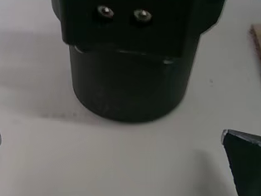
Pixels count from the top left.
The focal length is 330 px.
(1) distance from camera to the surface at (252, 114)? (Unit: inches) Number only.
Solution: 5.3
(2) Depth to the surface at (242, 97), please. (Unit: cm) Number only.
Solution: 14.0
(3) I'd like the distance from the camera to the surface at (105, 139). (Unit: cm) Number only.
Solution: 12.0
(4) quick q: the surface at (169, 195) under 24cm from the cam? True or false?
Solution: true
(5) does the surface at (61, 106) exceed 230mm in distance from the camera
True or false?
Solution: false
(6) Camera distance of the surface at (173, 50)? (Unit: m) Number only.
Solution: 0.089
